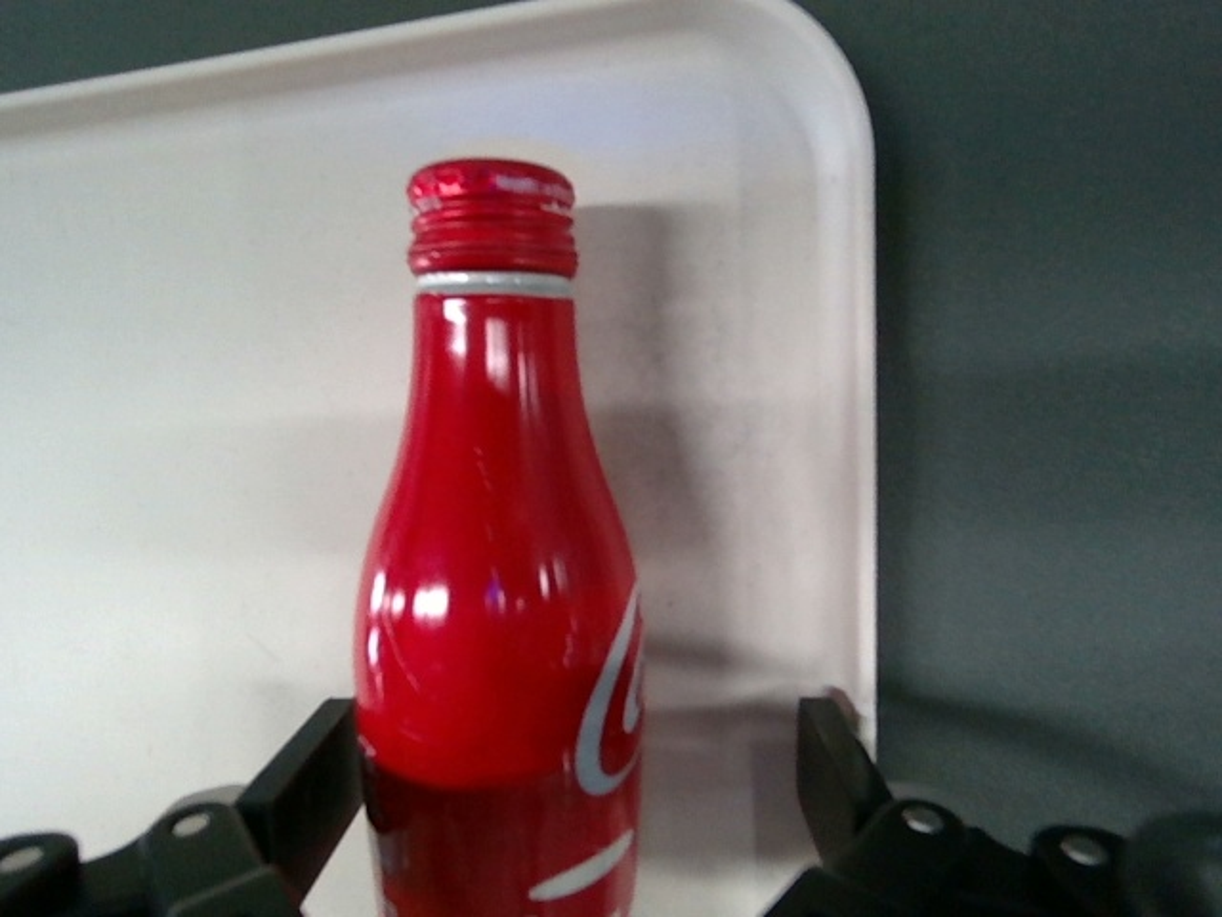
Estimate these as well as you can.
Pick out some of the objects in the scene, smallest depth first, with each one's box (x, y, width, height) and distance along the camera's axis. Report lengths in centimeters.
1. red coca-cola bottle: [355, 160, 287, 757], 12.3 cm
2. white plastic tray: [0, 0, 874, 917], 19.2 cm

